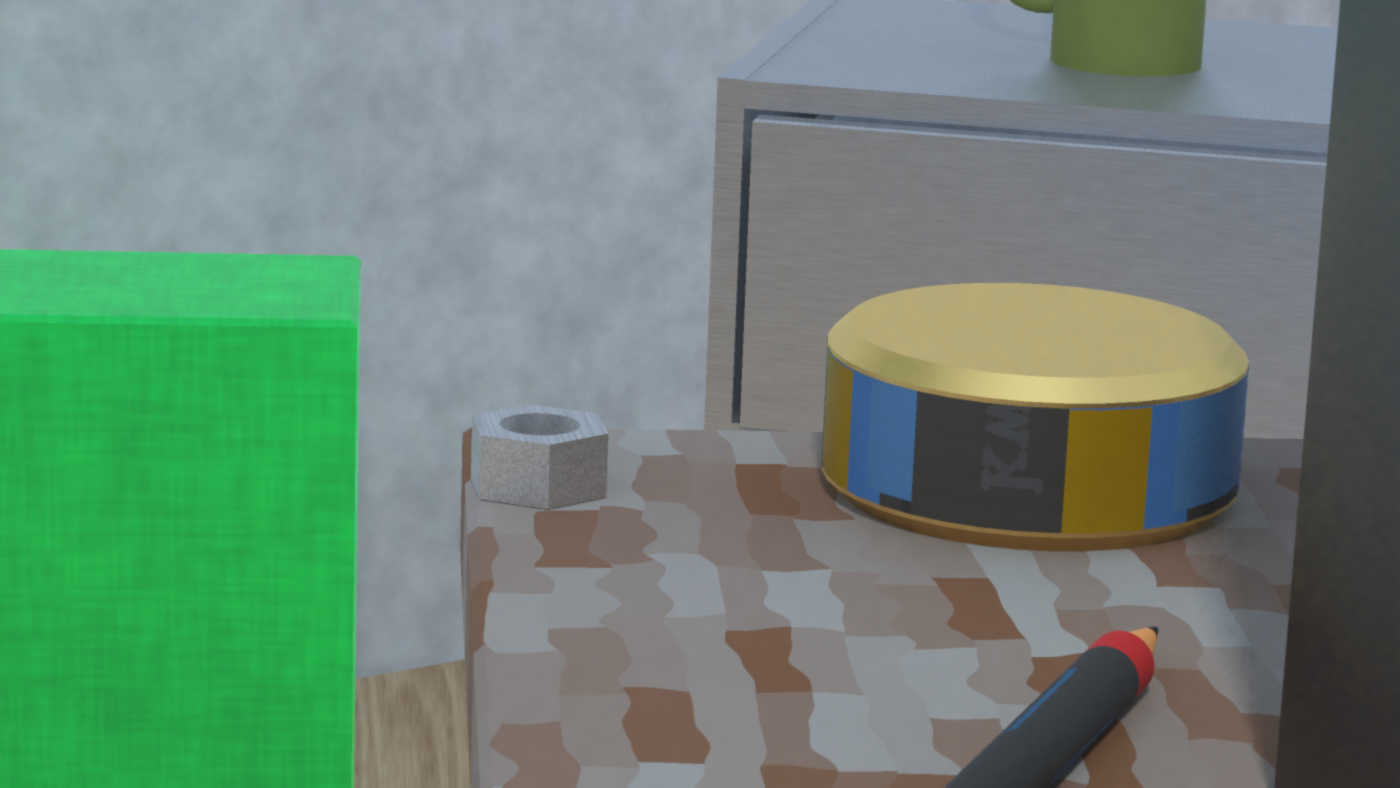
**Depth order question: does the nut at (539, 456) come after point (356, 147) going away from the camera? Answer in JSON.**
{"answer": false}

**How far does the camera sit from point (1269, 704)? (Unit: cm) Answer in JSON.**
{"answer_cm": 63.1}

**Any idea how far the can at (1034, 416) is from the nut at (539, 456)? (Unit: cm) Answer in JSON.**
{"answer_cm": 9.9}

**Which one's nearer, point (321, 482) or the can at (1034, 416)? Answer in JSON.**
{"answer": "can at (1034, 416)"}

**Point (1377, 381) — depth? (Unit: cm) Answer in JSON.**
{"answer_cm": 51.1}

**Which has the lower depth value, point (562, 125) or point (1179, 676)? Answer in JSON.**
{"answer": "point (1179, 676)"}

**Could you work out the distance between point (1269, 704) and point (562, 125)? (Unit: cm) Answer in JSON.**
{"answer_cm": 243.8}

